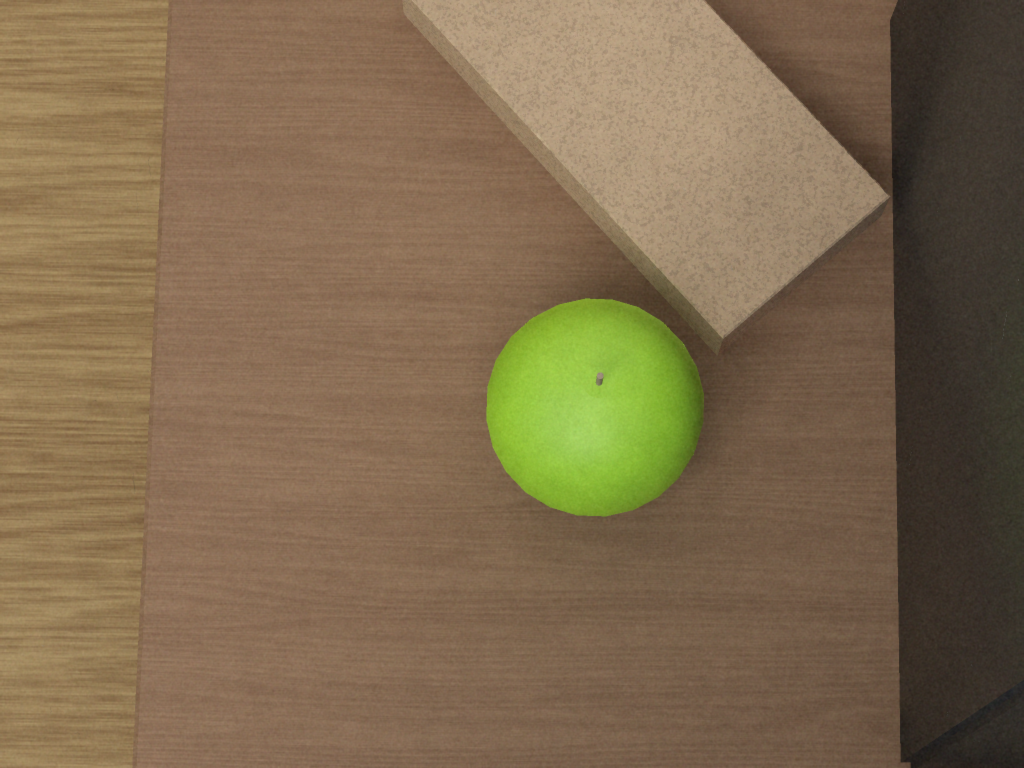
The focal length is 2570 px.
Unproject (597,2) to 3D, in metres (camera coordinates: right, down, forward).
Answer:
(0.035, -0.155, 1.043)

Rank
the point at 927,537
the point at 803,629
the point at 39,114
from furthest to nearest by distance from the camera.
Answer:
the point at 39,114 > the point at 803,629 > the point at 927,537

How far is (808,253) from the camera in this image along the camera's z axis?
40.05 inches

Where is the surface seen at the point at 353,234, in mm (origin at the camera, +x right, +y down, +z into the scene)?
(-64, -61, 1046)

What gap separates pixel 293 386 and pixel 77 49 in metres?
0.75

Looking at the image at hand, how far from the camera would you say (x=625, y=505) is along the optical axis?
97.4 cm

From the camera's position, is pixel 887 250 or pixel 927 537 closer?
pixel 927 537

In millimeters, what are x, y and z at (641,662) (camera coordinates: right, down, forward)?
(51, 109, 1004)

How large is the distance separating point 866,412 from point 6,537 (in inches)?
30.07

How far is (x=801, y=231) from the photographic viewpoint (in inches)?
40.14

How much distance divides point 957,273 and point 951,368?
0.03 meters

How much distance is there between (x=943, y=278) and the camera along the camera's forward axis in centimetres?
92.5

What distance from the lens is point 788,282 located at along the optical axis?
3.330 ft

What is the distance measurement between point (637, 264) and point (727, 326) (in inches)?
2.01

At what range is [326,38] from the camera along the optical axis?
1.07 m

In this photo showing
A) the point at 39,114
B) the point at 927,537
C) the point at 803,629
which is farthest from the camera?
the point at 39,114

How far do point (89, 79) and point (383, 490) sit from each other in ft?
2.51

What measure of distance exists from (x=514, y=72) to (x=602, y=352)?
0.14 meters

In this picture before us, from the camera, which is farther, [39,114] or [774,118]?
[39,114]

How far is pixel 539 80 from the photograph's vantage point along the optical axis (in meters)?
1.03

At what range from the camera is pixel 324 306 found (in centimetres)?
103.9

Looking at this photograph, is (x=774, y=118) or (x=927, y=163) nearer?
(x=927, y=163)

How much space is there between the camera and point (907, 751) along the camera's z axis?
0.98 meters
